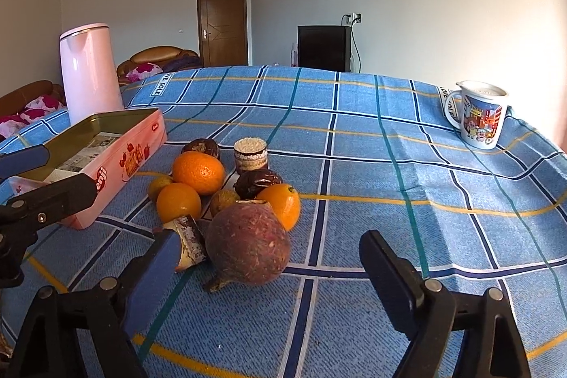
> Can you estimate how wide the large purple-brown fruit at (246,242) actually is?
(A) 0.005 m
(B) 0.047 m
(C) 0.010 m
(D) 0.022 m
(B)
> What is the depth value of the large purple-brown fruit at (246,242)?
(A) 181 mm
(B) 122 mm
(B)
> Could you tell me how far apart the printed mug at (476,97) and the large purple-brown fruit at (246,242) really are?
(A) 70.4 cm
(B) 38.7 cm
(B)
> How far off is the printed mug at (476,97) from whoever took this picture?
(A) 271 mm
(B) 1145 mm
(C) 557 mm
(A)
